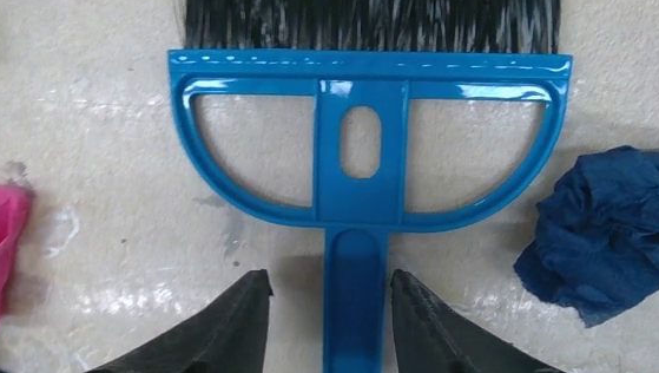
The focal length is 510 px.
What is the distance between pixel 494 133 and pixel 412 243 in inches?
1.53

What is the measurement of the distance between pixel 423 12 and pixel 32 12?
0.376ft

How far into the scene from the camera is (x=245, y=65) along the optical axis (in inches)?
5.59

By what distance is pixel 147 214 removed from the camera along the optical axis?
0.160m

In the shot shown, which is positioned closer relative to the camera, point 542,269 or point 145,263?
point 542,269

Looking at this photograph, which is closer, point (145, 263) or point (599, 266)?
point (599, 266)

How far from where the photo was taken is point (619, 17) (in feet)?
0.443

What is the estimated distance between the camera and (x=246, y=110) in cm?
15.1

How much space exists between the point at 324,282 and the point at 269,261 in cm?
1.8

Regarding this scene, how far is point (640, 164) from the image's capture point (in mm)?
121

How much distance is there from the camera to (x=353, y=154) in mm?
149

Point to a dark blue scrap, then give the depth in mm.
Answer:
(637, 231), 124 mm

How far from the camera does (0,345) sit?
0.575 ft

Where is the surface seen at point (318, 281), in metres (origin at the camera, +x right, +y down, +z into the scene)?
(-0.003, 0.029, 0.157)

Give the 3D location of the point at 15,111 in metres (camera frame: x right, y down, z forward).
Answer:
(-0.098, -0.023, 0.161)

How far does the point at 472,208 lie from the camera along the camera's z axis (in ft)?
0.478

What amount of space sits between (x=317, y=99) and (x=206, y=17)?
3.9cm
